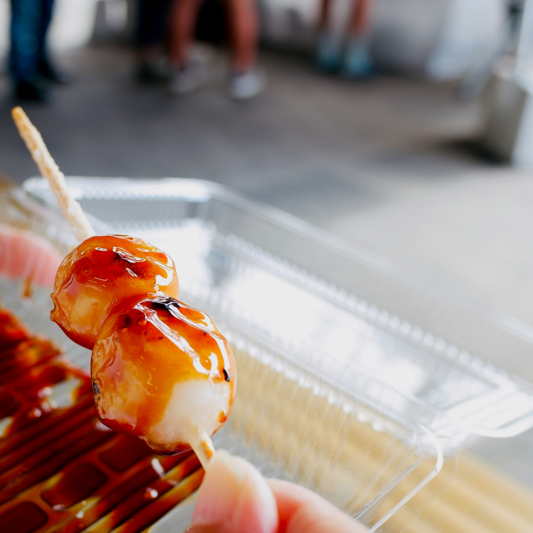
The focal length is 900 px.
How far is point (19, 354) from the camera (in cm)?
30.4
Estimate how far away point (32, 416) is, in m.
0.277
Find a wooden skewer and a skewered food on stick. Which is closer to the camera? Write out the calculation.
Wooden skewer: pixel (81, 226), depth: about 21.8 cm
Skewered food on stick: pixel (138, 331), depth: about 19.4 cm
Depths: 19.4 < 21.8
Closer: skewered food on stick
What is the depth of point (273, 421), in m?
0.267
